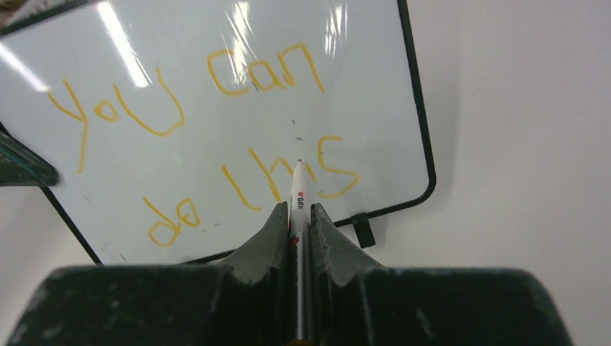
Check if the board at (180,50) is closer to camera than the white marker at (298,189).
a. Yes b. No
b. No
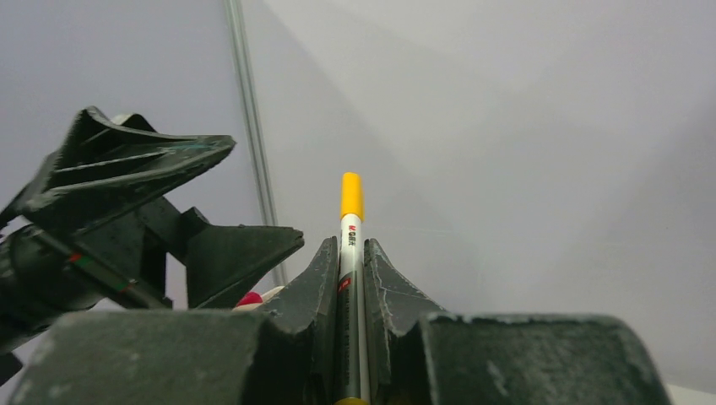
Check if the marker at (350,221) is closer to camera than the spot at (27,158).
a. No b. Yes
b. Yes
